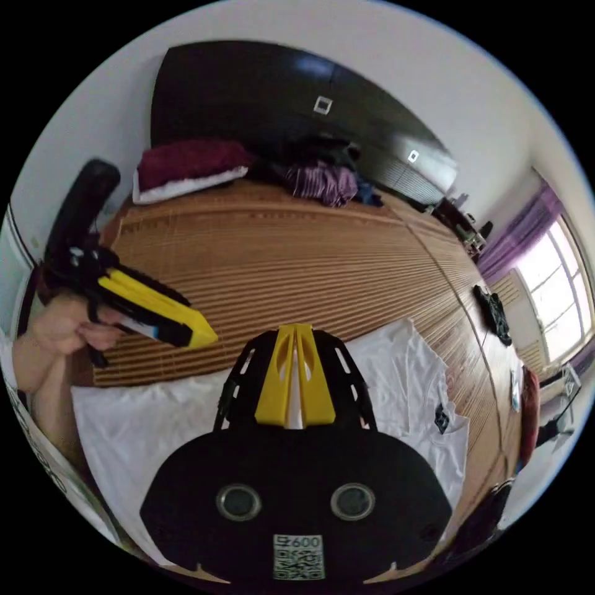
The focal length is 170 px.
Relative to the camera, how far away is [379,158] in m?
0.851

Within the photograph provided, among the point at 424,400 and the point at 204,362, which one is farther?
the point at 424,400

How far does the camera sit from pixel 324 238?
46.2 cm

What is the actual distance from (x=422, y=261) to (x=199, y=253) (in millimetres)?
769

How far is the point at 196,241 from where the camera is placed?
0.341m

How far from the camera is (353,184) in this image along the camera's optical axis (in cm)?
61.5

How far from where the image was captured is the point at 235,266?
1.113ft

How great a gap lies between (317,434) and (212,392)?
0.236 metres

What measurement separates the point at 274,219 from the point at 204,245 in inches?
7.96

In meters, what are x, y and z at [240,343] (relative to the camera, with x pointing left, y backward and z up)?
(0.089, -0.277, -0.062)

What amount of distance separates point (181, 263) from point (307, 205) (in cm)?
42.3

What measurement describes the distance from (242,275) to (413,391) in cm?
44.4

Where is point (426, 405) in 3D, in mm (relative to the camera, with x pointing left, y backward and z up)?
(-302, -296, -228)

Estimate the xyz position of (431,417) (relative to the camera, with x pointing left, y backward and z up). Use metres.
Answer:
(-0.316, -0.281, -0.258)

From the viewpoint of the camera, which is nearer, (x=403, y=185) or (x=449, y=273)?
(x=449, y=273)

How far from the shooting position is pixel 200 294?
292mm

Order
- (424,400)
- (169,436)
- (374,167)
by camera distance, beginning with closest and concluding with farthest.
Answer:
(169,436), (424,400), (374,167)

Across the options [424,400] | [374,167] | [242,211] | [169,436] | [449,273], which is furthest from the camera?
[374,167]

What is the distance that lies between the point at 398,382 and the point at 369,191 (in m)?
0.837

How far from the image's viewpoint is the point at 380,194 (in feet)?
3.038

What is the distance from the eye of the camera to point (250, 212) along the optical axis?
17.02 inches

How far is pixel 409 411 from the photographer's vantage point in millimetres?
282
